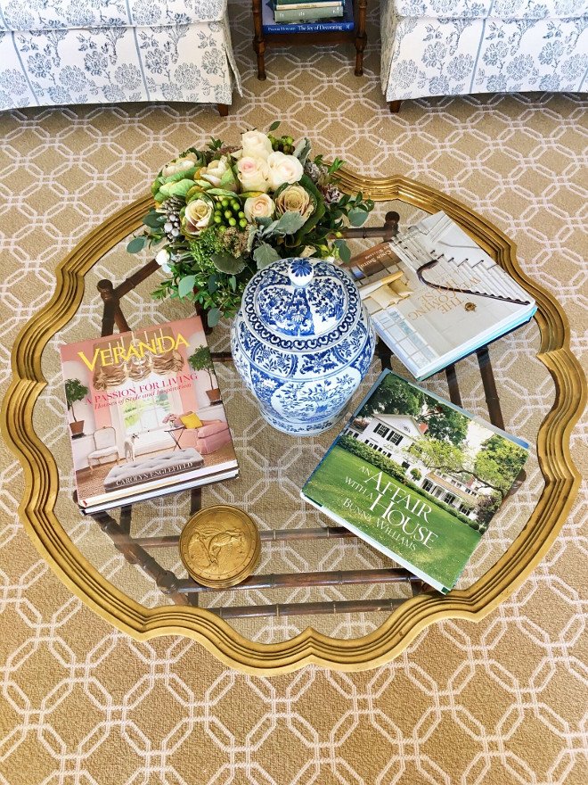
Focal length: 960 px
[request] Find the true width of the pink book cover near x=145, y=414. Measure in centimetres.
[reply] about 24.5 cm
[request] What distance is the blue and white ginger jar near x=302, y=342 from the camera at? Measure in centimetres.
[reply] about 128.3 cm
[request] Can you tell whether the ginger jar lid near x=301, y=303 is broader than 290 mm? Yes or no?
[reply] no
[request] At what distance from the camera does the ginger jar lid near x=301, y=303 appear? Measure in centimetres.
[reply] about 126.5 cm
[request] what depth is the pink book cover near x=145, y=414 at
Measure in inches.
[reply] about 57.5 in
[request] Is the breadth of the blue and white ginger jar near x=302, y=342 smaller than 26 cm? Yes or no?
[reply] yes
